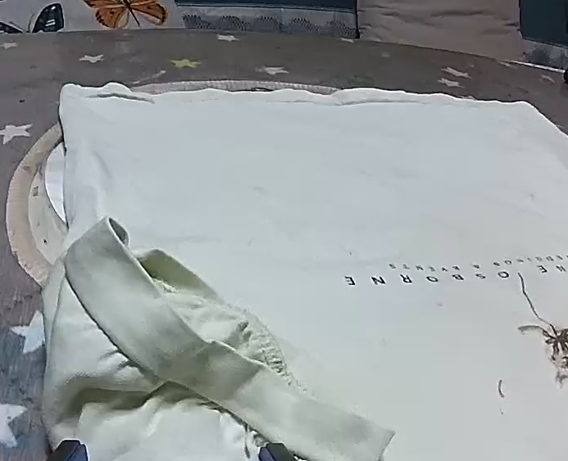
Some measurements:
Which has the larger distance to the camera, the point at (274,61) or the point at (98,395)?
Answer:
the point at (274,61)
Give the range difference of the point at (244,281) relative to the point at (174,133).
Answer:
-4.9 inches
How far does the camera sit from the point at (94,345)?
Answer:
6.2 inches
